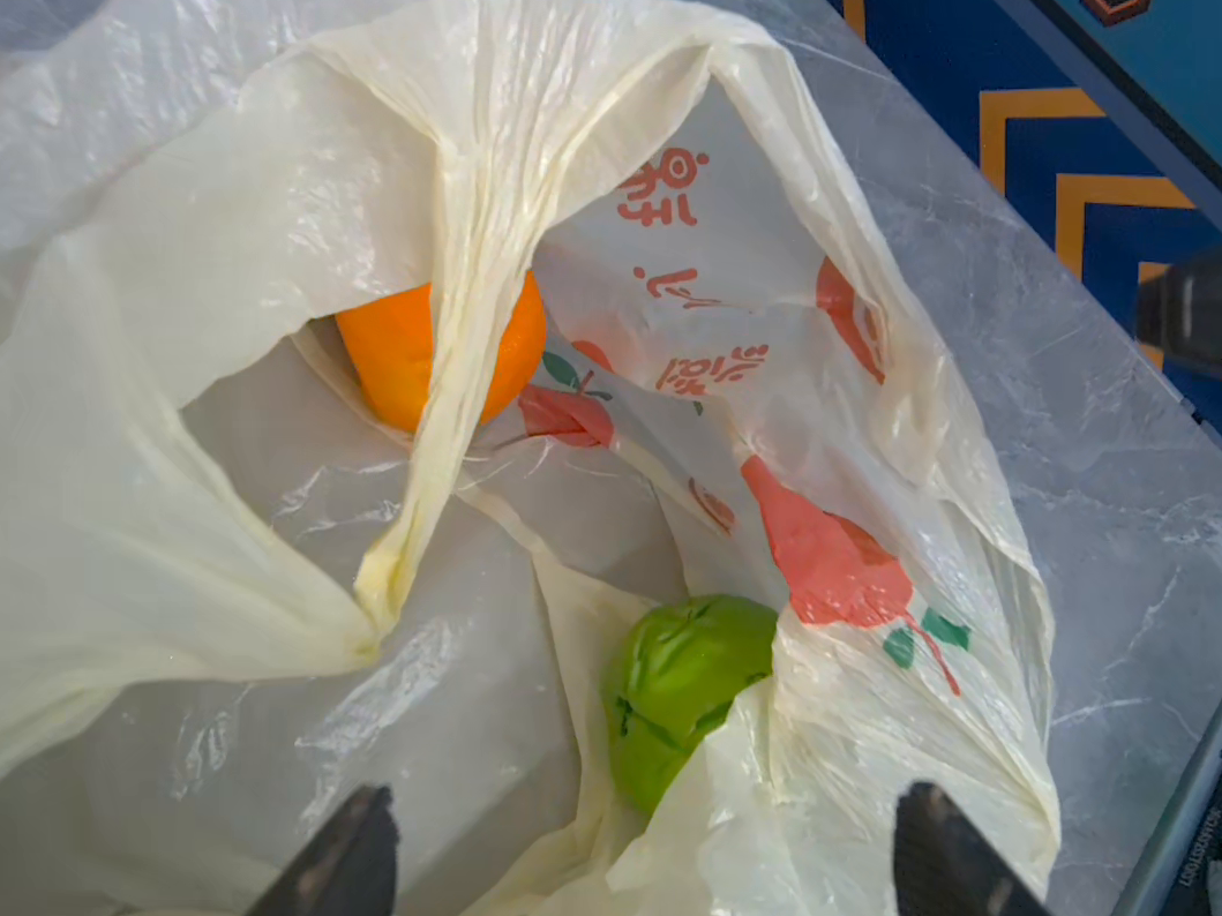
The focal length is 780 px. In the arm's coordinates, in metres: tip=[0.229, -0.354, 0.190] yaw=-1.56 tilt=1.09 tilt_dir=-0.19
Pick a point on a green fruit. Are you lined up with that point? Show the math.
Green fruit: pixel (694, 657)
Spot straight below the gripper: (425, 901)
Error right in the image ≈ 0.062 m
Error up in the image ≈ 0.056 m
Image right, in the arm's axes = (cos(yaw), sin(yaw)) = (cos(-1.56), sin(-1.56)) = (0.011, -1.000)
Image up, in the arm's axes = (-sin(yaw), cos(yaw)) = (1.000, 0.011)
Move = error right · image right + error up · image up = 0.062 · (0.011, -1.000) + 0.056 · (1.000, 0.011) = (0.057, -0.061) m
Goal = tip + move = (0.229, -0.354) + (0.057, -0.061) = (0.286, -0.415) m
Length of the move = √(0.057² + (-0.061)²) = 0.083 m
Lined up (within 0.02 m)? 0.083 ≥ 0.02, so no
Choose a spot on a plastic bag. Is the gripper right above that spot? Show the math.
Plastic bag: pixel (1, 474)
Spot straight below the gripper: (425, 901)
Error right in the image ≈ -0.081 m
Error up in the image ≈ 0.036 m
Image right, in the arm's axes = (cos(yaw), sin(yaw)) = (cos(-1.56), sin(-1.56)) = (0.011, -1.000)
Image up, in the arm's axes = (-sin(yaw), cos(yaw)) = (1.000, 0.011)
Move = error right · image right + error up · image up = -0.081 · (0.011, -1.000) + 0.036 · (1.000, 0.011) = (0.035, 0.081) m
Goal = tip + move = (0.229, -0.354) + (0.035, 0.081) = (0.264, -0.273) m
Length of the move = √(0.035² + 0.081²) = 0.088 m
Lined up (within 0.02 m)? 0.088 ≥ 0.02, so no
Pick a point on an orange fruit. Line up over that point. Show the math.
Orange fruit: pixel (394, 354)
Spot straight below the gripper: (425, 901)
Error right in the image ≈ -0.038 m
Error up in the image ≈ 0.146 m
Image right, in the arm's axes = (cos(yaw), sin(yaw)) = (cos(-1.56), sin(-1.56)) = (0.011, -1.000)
Image up, in the arm's axes = (-sin(yaw), cos(yaw)) = (1.000, 0.011)
Move = error right · image right + error up · image up = -0.038 · (0.011, -1.000) + 0.146 · (1.000, 0.011) = (0.146, 0.040) m
Goal = tip + move = (0.229, -0.354) + (0.146, 0.040) = (0.375, -0.314) m
Length of the move = √(0.146² + 0.040²) = 0.151 m
Lined up before moving (within 0.02 m)? 0.151 ≥ 0.02, so no
